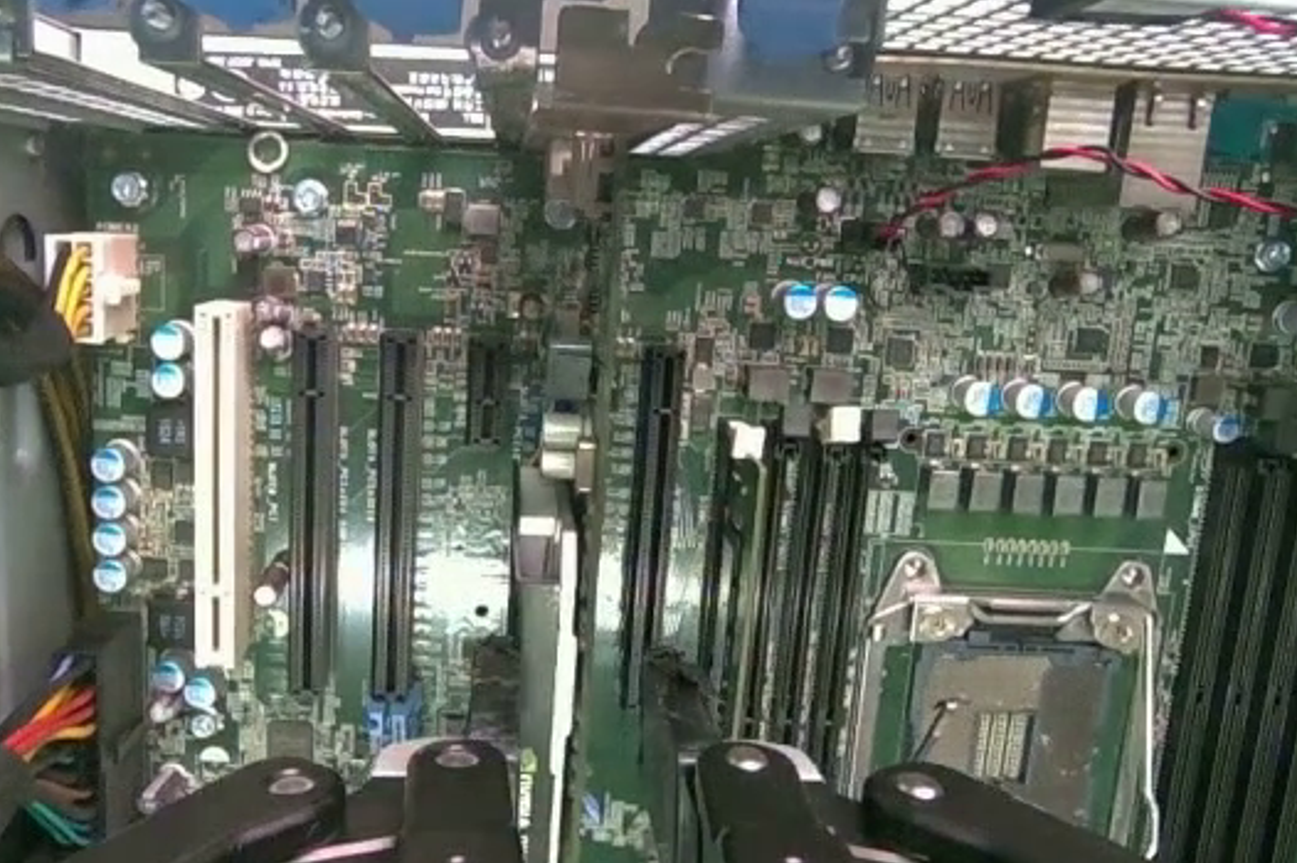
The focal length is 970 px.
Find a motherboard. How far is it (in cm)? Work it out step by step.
Location: (459, 449)
Endpoints: (98, 545), (1291, 512)
Apparent span = √((1291 - 98)² + (545 - 512)²) = 1193 px
Physical span ≈ 29.1 cm
Depth = focal length × physical span / apparent span = 970 × 29.1 / 1193 = 23.7 cm
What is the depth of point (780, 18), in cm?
10.6
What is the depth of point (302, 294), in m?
0.229
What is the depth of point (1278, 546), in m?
0.240
